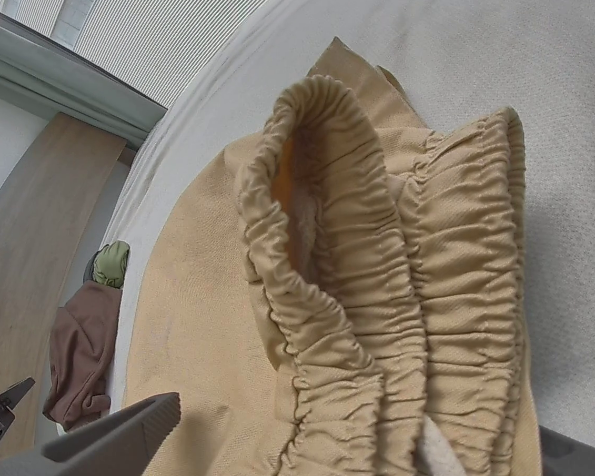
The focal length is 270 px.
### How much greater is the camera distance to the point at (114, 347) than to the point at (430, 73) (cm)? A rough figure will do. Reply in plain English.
The difference in camera distance, the point at (114, 347) minus the point at (430, 73), is 24 cm.

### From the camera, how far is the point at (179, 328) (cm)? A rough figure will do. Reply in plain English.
The point at (179, 328) is at a depth of 13 cm.

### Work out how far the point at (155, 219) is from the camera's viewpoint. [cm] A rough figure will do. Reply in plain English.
The point at (155, 219) has a depth from the camera of 41 cm.

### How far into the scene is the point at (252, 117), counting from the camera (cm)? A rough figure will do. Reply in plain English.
The range from the camera to the point at (252, 117) is 27 cm.

